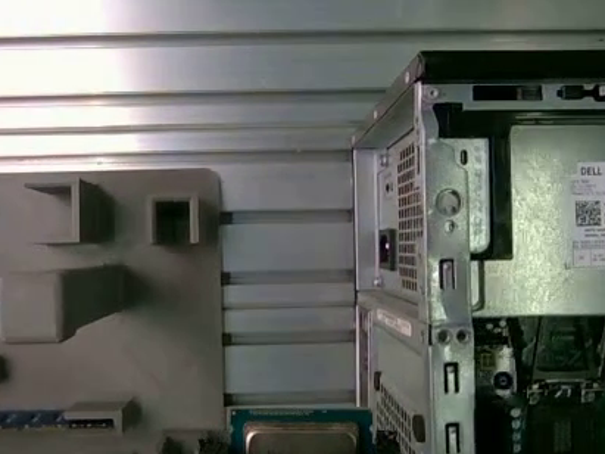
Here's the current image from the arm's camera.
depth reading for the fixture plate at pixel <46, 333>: 23 centimeters
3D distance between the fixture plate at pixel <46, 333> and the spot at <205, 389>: 16 centimeters
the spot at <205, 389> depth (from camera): 37 centimeters
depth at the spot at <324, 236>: 39 centimeters
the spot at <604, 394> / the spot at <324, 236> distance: 20 centimeters
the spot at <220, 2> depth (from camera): 39 centimeters
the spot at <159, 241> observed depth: 34 centimeters
